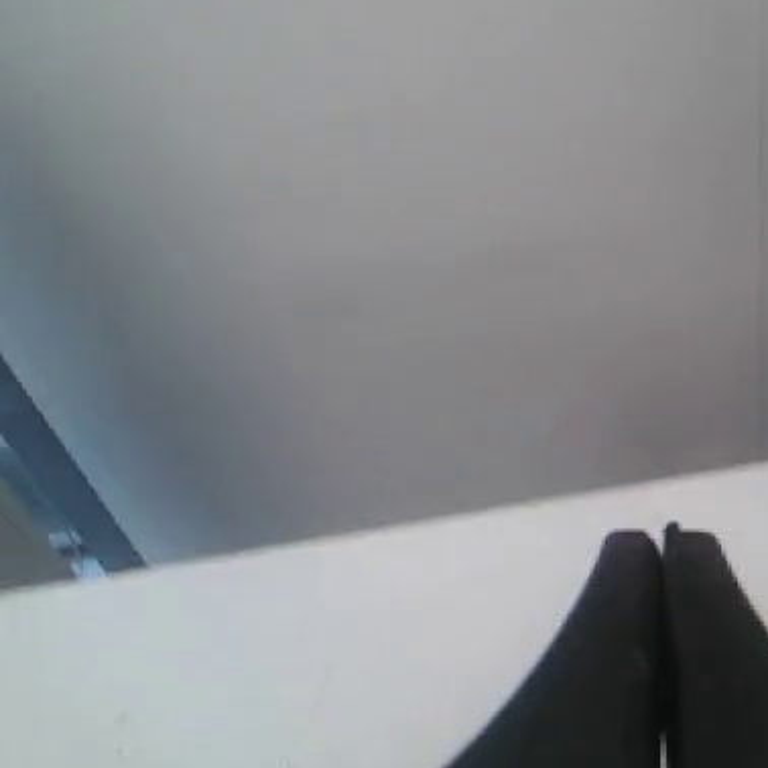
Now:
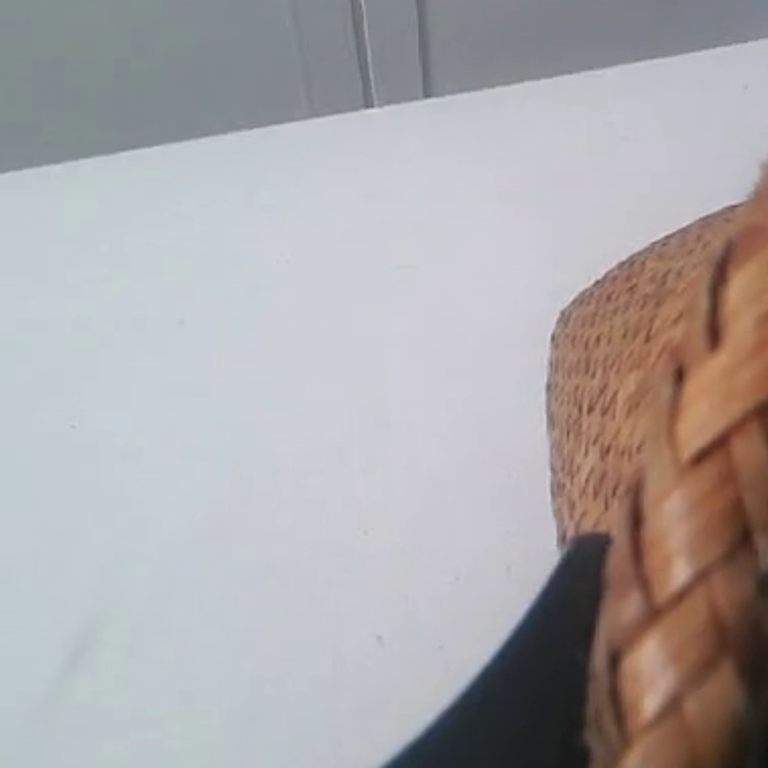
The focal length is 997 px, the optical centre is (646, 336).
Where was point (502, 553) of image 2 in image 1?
out of view
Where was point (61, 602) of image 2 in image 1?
out of view
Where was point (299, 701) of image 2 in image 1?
out of view
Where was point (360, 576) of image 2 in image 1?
out of view
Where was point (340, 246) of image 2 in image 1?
out of view
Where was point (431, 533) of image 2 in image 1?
out of view
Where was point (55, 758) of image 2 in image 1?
out of view
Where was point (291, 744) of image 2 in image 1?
out of view
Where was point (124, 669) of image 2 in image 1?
out of view
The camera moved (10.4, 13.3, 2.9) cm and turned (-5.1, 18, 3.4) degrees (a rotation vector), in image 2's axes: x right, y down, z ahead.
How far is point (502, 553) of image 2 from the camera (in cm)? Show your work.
In image 1: out of view, so can't triangulate
Estimated depth ≈ 42.8 cm
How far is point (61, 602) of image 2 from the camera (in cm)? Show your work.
In image 1: out of view, so can't triangulate
Estimated depth ≈ 39.6 cm
